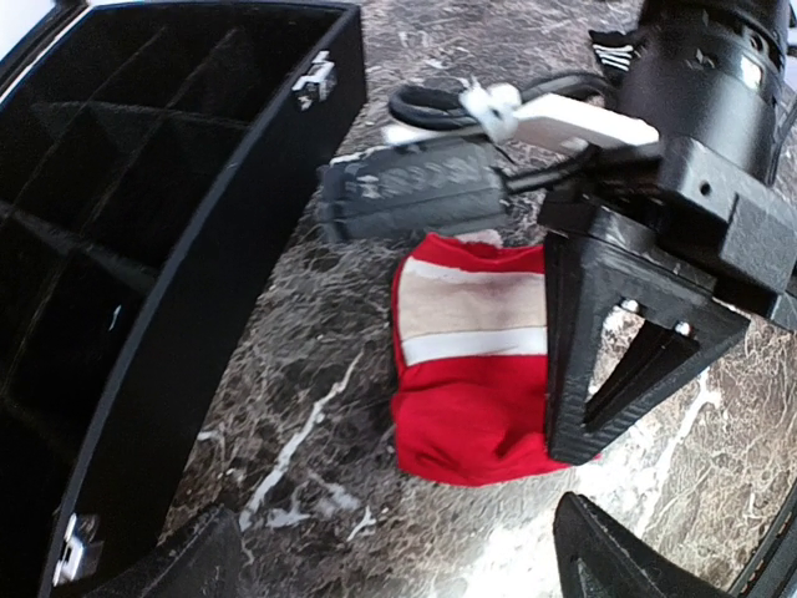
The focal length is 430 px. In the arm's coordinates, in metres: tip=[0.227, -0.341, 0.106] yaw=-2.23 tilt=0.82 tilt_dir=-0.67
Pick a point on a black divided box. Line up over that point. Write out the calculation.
Black divided box: pixel (165, 142)
Going straight down, the gripper lands at: (395, 502)
Offset right in the picture ≈ -0.122 m
Offset up in the picture ≈ 0.172 m
Picture right, in the arm's axes = (cos(yaw), sin(yaw)) = (cos(-2.23), sin(-2.23)) = (-0.612, -0.790)
Picture up, in the arm's axes = (-sin(yaw), cos(yaw)) = (0.790, -0.612)
Move = offset right × picture right + offset up × picture up = -0.122 × (-0.612, -0.790) + 0.172 × (0.790, -0.612) = (0.211, -0.009) m
Target = tip + move = (0.227, -0.341) + (0.211, -0.009) = (0.438, -0.350) m
Distance to move = √(0.211² + (-0.009)²) = 0.211 m
Lined up already (within 0.02 m)? 0.211 ≥ 0.02, so no
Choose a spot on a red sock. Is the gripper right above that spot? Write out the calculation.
Red sock: pixel (468, 299)
Going straight down, the gripper lands at: (395, 502)
Offset right in the picture ≈ 0.034 m
Offset up in the picture ≈ 0.088 m
Picture right, in the arm's axes = (cos(yaw), sin(yaw)) = (cos(-2.23), sin(-2.23)) = (-0.612, -0.790)
Picture up, in the arm's axes = (-sin(yaw), cos(yaw)) = (0.790, -0.612)
Move = offset right × picture right + offset up × picture up = 0.034 × (-0.612, -0.790) + 0.088 × (0.790, -0.612) = (0.049, -0.081) m
Target = tip + move = (0.227, -0.341) + (0.049, -0.081) = (0.276, -0.422) m
Distance to move = √(0.049² + (-0.081)²) = 0.095 m
Lined up (within 0.02 m)? 0.095 ≥ 0.02, so no
